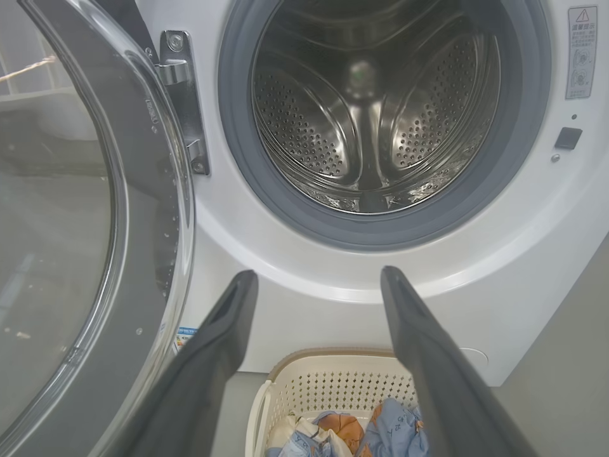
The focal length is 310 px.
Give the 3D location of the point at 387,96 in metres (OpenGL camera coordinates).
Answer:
(0.158, 0.252, -0.592)

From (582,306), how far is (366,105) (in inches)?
27.90

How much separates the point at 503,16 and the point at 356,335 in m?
0.417

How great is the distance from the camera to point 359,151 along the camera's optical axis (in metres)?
0.655

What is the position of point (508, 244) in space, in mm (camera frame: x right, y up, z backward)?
(249, -20, -370)

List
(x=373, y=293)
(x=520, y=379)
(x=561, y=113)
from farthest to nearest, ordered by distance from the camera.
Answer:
1. (x=520, y=379)
2. (x=373, y=293)
3. (x=561, y=113)

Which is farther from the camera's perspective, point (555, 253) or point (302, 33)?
point (302, 33)

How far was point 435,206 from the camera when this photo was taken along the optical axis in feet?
1.244

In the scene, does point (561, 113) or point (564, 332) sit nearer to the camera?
point (561, 113)

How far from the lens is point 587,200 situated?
1.038 ft

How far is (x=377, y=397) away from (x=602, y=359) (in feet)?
1.642

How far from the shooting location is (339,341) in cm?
47.9

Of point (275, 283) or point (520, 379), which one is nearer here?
point (275, 283)

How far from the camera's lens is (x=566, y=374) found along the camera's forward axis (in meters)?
0.563

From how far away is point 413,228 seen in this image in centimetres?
38.1

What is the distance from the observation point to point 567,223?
33.5 centimetres

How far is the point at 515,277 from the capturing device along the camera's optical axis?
15.13 inches

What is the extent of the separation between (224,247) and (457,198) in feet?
0.935

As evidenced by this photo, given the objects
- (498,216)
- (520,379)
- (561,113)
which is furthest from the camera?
(520,379)

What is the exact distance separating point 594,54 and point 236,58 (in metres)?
0.323

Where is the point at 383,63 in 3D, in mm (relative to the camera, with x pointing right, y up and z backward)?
(141, 298, -554)

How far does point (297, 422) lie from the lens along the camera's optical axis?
0.420 m

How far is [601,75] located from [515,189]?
0.130 m
